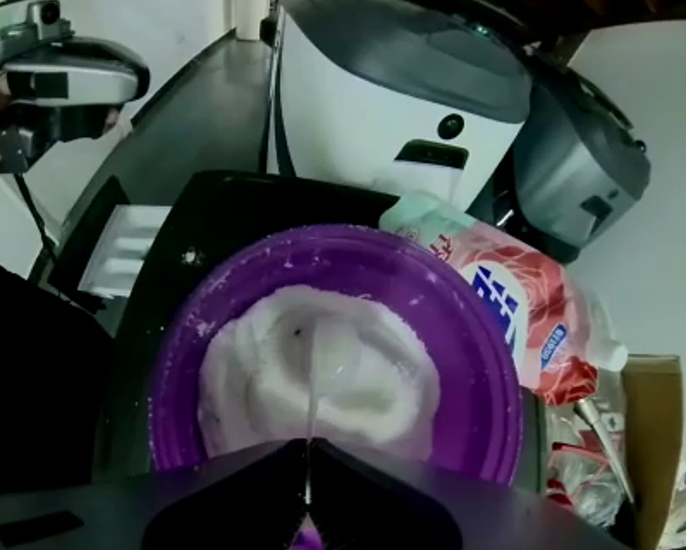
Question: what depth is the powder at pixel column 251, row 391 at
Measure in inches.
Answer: Roughly 5.0 inches.

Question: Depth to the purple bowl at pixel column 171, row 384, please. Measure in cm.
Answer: Roughly 8.2 centimeters.

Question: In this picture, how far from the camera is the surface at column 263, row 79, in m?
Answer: Roughly 2.324 meters.

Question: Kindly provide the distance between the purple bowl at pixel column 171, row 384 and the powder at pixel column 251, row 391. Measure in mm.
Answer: Roughly 52 millimeters.

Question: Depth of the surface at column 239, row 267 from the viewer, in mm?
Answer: Roughly 111 millimeters.

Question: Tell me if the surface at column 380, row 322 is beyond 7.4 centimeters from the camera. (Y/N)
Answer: Y.

